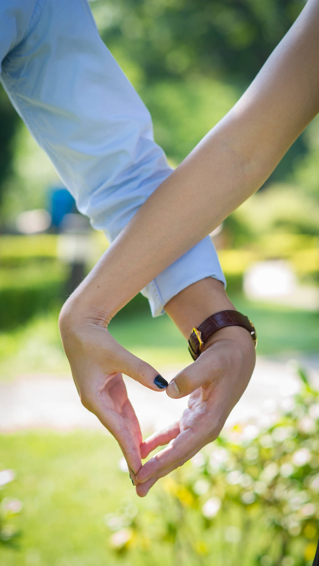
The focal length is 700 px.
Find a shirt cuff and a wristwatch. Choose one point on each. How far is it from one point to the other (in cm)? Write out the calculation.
Shirt cuff: pixel (184, 274), depth ≈ 70.6 cm
Wristwatch: pixel (216, 326), depth ≈ 67.4 cm
Offset in the image plane ≈ 5.8 cm
Depth offset = 70.6 - 67.4 = 3.2 cm
Straight-line distance = √(offset in the image plane² + depth offset²) = √(5.8² + 3.2²) = 6.6 cm
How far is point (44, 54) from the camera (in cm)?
68.2
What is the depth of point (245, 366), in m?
0.656
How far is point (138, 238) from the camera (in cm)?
65.3
